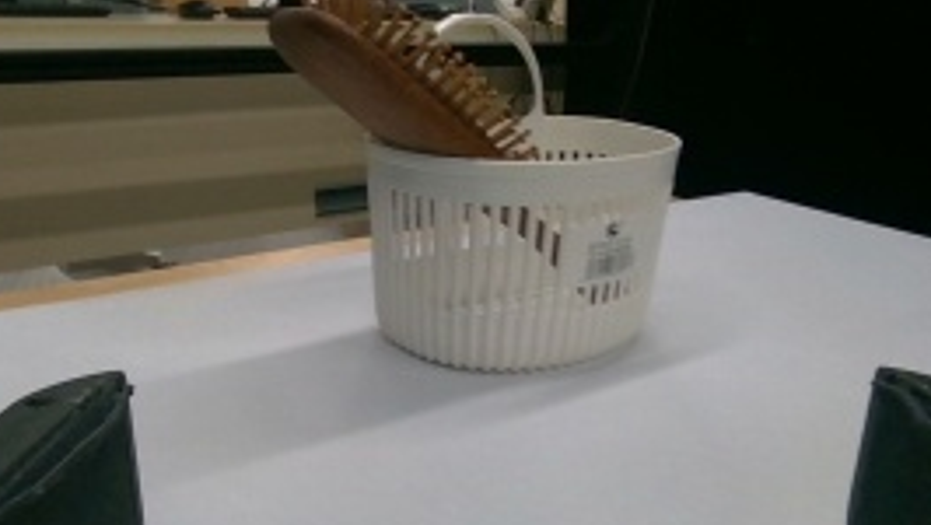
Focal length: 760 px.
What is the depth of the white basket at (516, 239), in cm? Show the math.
Physical span ≈ 14.1 cm
Opposite edges: (367, 171), (659, 228)
Span in the image = √((659 − 367)² + (228 − 171)²) = 298 px
Distance = focal length × physical span / span in the image = 760 × 14.1 / 298 = 36.0 cm
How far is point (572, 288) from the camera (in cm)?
34.9
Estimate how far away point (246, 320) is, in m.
0.420
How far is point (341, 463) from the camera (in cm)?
29.1
